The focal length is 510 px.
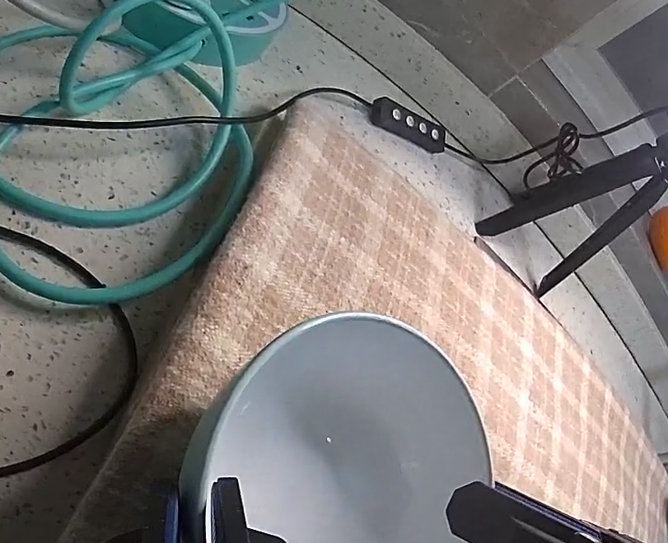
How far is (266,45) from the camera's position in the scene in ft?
1.021

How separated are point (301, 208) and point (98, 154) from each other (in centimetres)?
9.9

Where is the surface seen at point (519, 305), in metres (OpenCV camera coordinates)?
(0.130, 0.018, 0.337)

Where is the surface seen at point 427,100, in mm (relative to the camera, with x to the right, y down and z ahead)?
(87, -148, 419)

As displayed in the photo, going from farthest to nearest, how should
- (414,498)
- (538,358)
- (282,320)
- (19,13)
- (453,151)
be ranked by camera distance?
(453,151) > (538,358) > (19,13) > (282,320) > (414,498)

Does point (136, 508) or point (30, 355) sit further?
point (30, 355)

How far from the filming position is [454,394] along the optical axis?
6.50 inches

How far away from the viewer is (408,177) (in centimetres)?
36.4

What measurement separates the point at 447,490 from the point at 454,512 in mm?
14

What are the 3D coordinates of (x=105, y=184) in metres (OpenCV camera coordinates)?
(-0.102, -0.043, 0.214)

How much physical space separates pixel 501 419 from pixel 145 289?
0.208m

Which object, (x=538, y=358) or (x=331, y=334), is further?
(x=538, y=358)

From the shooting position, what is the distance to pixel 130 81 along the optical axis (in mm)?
224

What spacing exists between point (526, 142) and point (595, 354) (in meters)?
0.226

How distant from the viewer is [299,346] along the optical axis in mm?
142

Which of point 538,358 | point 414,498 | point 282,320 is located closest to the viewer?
point 414,498

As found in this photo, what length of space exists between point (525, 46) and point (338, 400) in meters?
0.350

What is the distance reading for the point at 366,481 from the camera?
163 mm

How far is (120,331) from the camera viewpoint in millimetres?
190

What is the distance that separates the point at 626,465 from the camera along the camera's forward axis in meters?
0.394

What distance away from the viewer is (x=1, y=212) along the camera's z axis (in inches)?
6.97

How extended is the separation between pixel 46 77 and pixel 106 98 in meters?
0.037

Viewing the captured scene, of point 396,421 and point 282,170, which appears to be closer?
point 396,421
